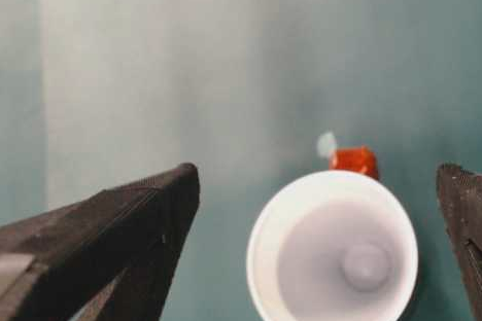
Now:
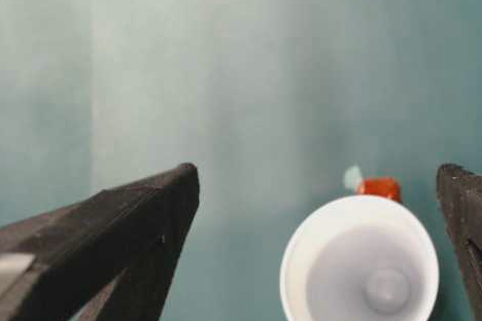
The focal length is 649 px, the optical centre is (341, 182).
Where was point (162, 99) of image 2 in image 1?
[118, 64]
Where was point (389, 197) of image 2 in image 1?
[365, 169]
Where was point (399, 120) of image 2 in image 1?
[374, 81]
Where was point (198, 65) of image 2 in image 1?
[156, 25]
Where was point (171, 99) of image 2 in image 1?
[128, 64]
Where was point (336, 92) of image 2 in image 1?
[306, 51]
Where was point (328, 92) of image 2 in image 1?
[297, 51]
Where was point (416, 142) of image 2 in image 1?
[393, 104]
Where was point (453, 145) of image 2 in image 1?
[433, 106]
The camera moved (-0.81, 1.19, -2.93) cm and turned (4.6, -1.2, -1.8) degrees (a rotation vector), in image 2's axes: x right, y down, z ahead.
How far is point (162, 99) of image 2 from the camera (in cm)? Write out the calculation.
Match in image 1: (118, 64)
Lens distortion: small
Corrected for the turn = (118, 64) rotated by (-4.6, 1.2, 1.8) degrees = (139, 111)
Disparity in x = 139 - 162 = -23 px
Pixels from centre = 139 - 341 = -202 px
Depth = (focal length * move right - pixels from centre * move ahead) / disparity = (649 * (-0.81) - (-202) * (-2.93)) / (-23) = (-525.69 - 591.86) / (-23) = -1117.55 / (-23) = 48.6 cm
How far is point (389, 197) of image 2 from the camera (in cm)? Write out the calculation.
Match in image 1: (365, 169)
Lens distortion: small
Corrected for the turn = (365, 169) rotated by (-4.6, 1.2, 1.8) degrees = (378, 222)
Disparity in y = 222 - 197 = 25 px
Pixels from centre = 222 - 182 = 40 px
Depth = (focal length * move down - pixels from centre * move ahead) / disparity = (649 * 1.19 - 40 * (-2.93)) / 25 = (772.31 - (-117.2)) / 25 = 889.51 / 25 = 35.6 cm
